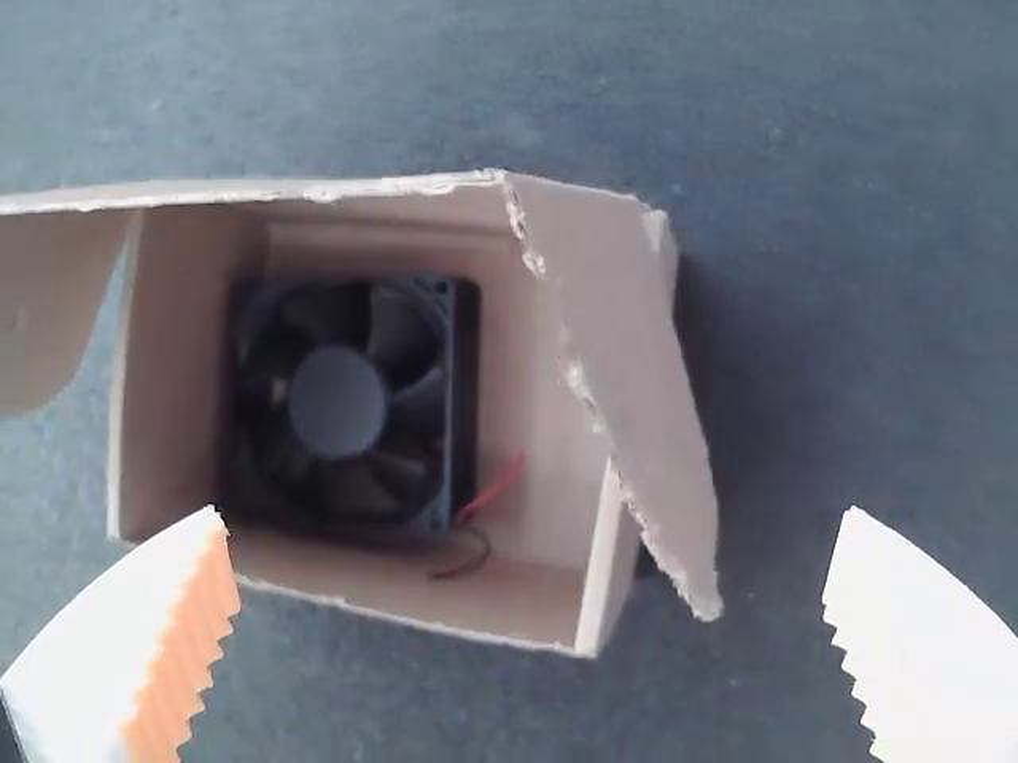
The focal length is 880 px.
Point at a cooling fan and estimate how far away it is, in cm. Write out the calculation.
Location: (355, 369)
Endpoints: (348, 536), (354, 280)
Size in the image = sqrt((354 - 348)**2 + (536 - 280)**2) = 256 px
True size ~ 9.9 cm
Depth = focal length * true size / size in the image = 880 * 9.9 / 256 = 34.0 cm
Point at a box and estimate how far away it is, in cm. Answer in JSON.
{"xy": [570, 563], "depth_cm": 32.7}
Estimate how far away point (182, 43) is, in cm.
36.7
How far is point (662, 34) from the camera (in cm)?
31.3
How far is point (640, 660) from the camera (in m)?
0.32
